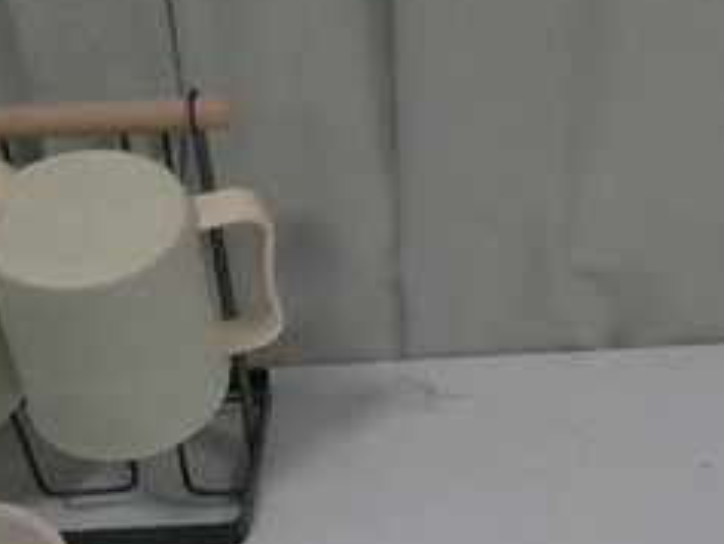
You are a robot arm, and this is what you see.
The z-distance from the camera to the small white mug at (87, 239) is 43.0 centimeters.
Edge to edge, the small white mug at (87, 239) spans 11.2 centimeters.
